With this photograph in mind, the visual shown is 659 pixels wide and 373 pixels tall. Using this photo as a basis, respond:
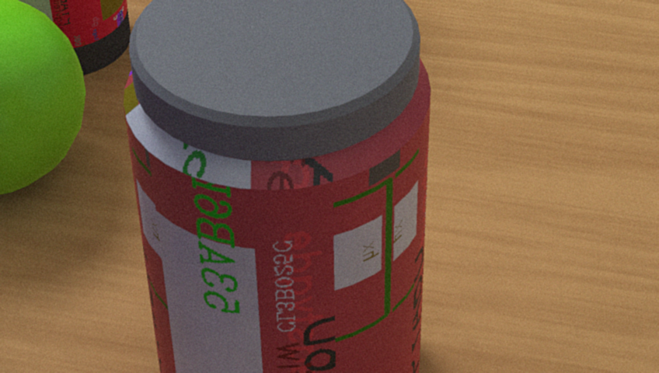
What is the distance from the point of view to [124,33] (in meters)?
0.621

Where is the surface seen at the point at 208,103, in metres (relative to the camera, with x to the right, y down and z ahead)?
(-0.031, -0.021, 0.368)

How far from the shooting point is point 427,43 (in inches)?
24.66

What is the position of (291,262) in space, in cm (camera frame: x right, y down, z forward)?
(-1.0, 2.1, 39.1)

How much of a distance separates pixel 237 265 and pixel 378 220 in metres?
0.041

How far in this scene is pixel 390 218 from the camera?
0.398 m

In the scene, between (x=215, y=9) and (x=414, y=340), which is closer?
(x=215, y=9)

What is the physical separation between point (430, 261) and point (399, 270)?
10.9 centimetres

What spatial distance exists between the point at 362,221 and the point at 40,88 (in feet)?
0.576

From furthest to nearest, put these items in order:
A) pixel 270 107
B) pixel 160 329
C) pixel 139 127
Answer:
1. pixel 160 329
2. pixel 139 127
3. pixel 270 107

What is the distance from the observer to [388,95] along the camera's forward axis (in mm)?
375

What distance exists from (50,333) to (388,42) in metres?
0.183

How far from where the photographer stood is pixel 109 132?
1.912 ft

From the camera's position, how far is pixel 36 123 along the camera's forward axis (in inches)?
20.37

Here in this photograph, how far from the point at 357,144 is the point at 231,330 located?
71 mm

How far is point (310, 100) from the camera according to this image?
0.369 meters

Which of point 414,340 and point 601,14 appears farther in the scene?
point 601,14

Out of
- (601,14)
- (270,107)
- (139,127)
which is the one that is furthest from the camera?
(601,14)

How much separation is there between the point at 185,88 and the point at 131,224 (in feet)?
0.578

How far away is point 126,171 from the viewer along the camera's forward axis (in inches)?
22.22

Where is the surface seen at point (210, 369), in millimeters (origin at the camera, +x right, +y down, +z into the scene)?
(-35, 54, 428)

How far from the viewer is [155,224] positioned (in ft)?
1.328
